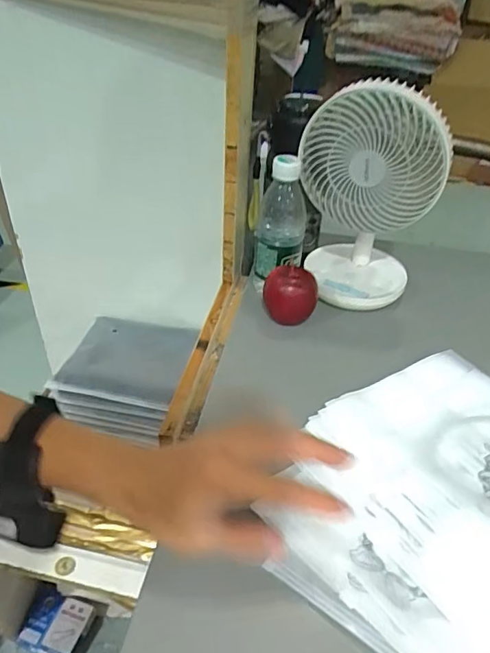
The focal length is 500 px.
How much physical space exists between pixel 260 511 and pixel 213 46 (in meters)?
0.472

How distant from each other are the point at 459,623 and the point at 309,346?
29.5cm

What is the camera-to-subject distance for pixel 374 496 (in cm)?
41.7

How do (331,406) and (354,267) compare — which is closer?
(331,406)

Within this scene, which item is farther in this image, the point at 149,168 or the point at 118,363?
the point at 149,168

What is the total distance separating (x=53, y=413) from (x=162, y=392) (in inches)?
12.13

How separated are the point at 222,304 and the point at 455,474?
32.9cm

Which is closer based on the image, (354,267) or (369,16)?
(354,267)

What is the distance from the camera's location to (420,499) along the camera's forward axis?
41.8 centimetres

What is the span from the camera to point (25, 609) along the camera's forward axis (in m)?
0.944

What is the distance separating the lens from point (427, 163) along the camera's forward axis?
0.516 meters

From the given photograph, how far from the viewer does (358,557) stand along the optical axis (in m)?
0.380

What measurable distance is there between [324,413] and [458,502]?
136 mm

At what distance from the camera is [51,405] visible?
389mm

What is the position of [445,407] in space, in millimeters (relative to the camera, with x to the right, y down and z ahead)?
(203, 83, 504)

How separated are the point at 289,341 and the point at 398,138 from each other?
0.807 feet

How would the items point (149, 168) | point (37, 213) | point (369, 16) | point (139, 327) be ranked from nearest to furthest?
1. point (139, 327)
2. point (149, 168)
3. point (37, 213)
4. point (369, 16)

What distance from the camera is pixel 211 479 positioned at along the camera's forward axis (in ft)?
1.141

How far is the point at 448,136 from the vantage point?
1.686ft

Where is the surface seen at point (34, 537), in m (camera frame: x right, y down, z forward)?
(-0.155, 0.156, 0.366)

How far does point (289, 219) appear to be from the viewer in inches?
24.22

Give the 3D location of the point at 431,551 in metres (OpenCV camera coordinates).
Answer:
(0.146, 0.177, 0.389)

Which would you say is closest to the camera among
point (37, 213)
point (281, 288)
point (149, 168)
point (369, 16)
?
point (281, 288)
